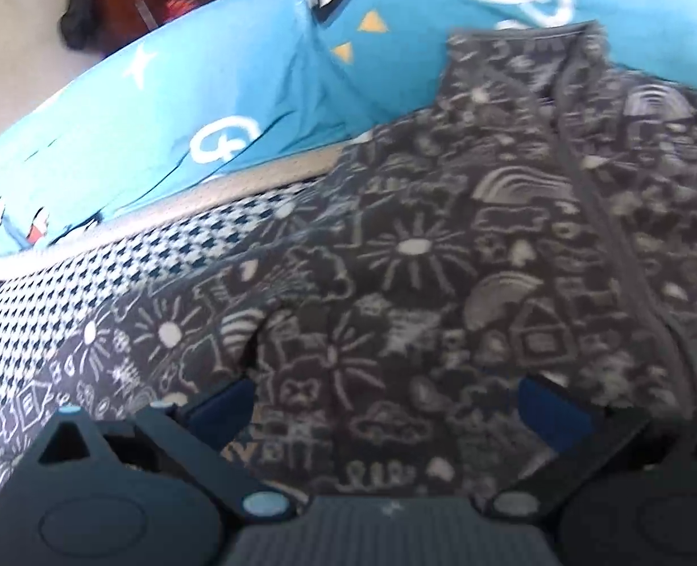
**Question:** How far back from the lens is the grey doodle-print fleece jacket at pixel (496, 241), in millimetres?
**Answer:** 212 millimetres

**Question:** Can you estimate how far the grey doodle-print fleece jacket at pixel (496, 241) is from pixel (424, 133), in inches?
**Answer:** 4.1 inches

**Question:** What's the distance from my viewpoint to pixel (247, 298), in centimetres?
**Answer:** 22.0 centimetres

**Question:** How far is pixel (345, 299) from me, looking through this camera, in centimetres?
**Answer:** 20.9 centimetres

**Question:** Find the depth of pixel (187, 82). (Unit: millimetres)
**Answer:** 346 millimetres

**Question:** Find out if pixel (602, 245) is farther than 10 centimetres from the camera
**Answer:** yes

